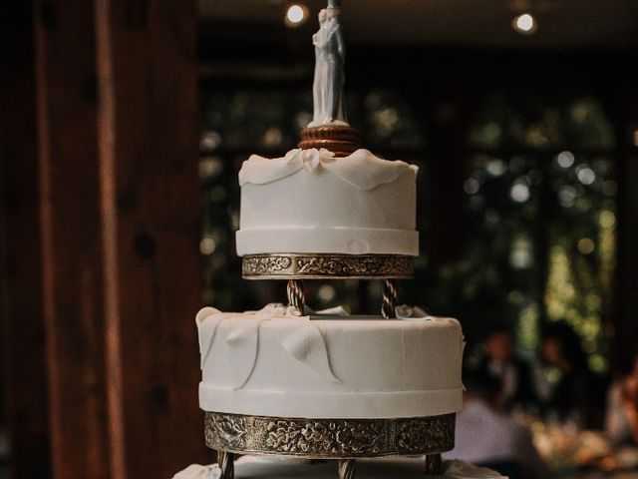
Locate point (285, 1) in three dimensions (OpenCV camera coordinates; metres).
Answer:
(-0.22, -1.57, 7.56)

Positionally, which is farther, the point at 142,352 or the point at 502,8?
the point at 502,8

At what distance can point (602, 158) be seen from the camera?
1084 cm

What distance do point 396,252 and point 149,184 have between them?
1053mm

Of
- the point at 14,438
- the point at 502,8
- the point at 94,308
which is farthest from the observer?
the point at 502,8

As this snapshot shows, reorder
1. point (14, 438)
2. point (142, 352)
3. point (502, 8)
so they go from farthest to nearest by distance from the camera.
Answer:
point (502, 8) → point (14, 438) → point (142, 352)

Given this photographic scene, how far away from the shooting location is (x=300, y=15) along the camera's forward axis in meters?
4.57

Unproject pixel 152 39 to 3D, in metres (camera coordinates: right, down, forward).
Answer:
(-0.53, -0.64, 3.66)

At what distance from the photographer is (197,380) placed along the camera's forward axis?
3.70 m

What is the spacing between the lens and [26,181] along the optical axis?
289 inches

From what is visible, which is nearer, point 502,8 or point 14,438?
point 14,438

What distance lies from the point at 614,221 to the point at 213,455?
5608mm

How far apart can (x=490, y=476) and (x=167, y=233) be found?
4.29 feet

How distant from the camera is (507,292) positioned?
35.4 ft

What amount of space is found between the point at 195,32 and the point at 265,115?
6.68 meters

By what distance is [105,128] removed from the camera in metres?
3.81

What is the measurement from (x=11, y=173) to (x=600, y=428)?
4426mm

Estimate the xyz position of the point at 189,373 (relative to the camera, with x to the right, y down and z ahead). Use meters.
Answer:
(-0.42, 0.43, 3.70)

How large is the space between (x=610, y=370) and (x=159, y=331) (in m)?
7.99

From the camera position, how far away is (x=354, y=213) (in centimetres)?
288

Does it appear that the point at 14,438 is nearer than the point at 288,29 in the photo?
Yes

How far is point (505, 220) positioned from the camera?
35.2ft

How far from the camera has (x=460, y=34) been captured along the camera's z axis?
10.0 metres
